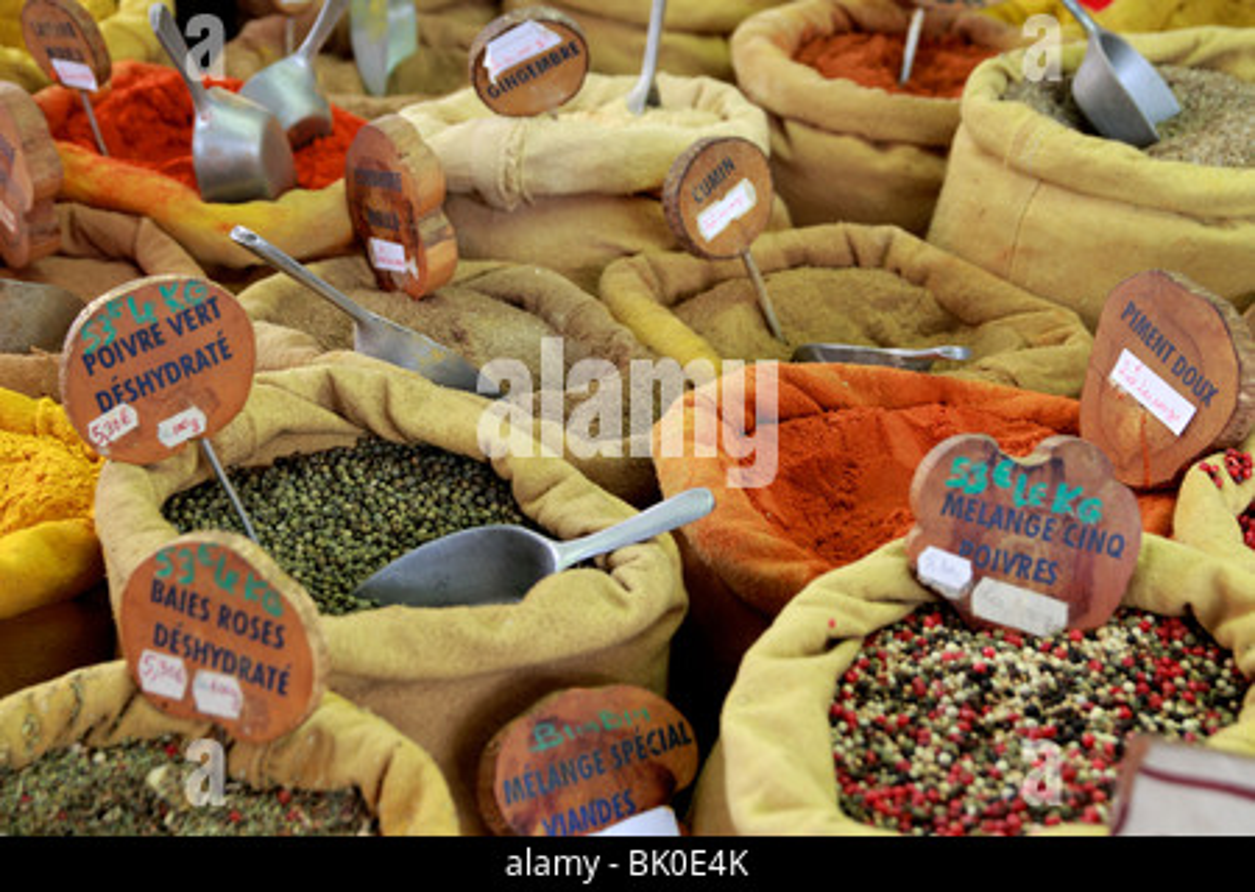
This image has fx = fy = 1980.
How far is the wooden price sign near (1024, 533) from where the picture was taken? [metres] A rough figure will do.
Roughly 1.18 metres
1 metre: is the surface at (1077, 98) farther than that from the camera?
Yes
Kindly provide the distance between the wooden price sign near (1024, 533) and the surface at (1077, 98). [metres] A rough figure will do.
Roughly 0.80 metres
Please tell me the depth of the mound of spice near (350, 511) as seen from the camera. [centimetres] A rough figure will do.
Roughly 134 centimetres
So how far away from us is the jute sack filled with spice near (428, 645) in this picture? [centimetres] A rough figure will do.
Roughly 116 centimetres
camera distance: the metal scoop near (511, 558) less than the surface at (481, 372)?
Yes
